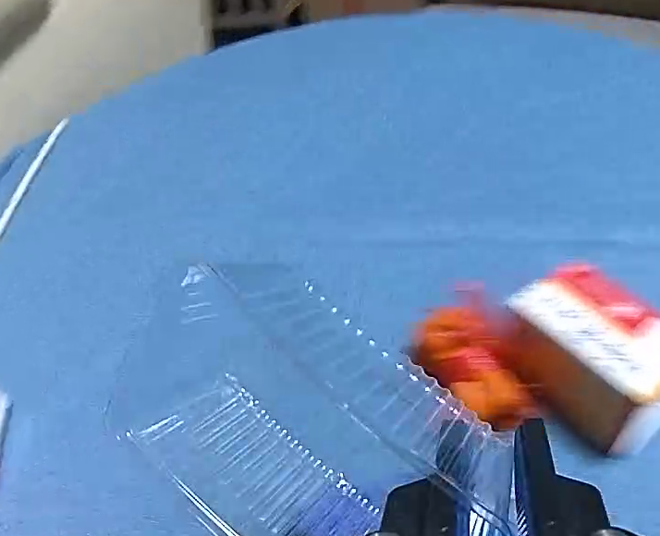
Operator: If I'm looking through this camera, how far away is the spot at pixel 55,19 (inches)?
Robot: 24.9 in
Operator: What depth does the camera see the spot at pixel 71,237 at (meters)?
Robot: 0.442 m
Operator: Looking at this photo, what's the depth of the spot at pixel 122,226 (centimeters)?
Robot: 43.7 cm
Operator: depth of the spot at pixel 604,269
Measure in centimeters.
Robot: 31.9 cm
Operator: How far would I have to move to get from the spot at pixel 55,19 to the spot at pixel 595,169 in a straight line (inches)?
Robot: 26.4 in
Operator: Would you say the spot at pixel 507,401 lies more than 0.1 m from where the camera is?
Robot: yes
